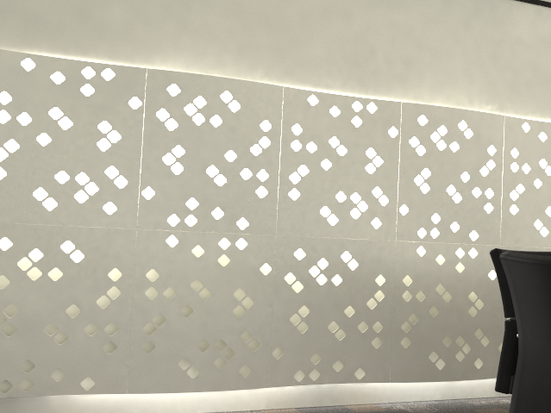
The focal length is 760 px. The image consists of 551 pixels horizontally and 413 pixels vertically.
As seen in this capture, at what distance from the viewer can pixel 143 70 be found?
3120 millimetres

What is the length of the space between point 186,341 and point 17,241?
0.77m

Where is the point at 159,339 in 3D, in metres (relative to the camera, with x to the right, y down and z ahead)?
(-0.46, 0.53, 3.13)

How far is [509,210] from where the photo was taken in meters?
3.76

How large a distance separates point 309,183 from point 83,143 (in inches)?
38.1

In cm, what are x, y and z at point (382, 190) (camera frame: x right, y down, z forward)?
(49, -8, 350)

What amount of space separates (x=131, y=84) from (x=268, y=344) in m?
1.23

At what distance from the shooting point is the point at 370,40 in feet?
11.7

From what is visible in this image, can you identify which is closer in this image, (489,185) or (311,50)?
(311,50)

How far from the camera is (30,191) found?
2951mm

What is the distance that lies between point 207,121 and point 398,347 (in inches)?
53.6

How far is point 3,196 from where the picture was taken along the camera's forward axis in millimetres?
2919

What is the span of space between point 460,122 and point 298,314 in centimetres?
126

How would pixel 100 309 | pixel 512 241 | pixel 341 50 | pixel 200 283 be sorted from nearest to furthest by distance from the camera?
pixel 100 309, pixel 200 283, pixel 341 50, pixel 512 241

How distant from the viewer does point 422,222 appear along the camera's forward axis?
3593mm

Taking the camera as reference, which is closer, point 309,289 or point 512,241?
point 309,289

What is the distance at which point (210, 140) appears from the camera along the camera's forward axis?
3211 mm

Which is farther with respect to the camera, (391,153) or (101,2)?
(391,153)

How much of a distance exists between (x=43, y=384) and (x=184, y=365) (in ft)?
1.82

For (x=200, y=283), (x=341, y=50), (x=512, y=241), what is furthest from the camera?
(x=512, y=241)

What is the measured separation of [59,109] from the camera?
10.0 feet

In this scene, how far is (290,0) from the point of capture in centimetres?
342

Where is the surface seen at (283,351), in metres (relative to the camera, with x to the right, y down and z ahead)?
(0.04, 0.63, 3.33)
